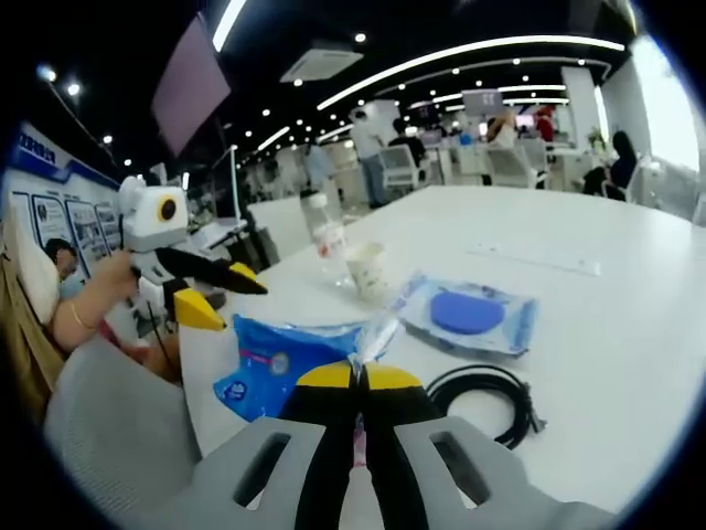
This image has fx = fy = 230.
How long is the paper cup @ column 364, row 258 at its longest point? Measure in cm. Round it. 9 centimetres.
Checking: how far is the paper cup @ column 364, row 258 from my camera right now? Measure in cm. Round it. 39 centimetres.
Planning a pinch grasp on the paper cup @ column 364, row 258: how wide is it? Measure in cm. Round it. 5 centimetres.
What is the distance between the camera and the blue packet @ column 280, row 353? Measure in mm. 150 millimetres.
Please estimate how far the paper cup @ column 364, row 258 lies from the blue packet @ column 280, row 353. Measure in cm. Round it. 25 centimetres.
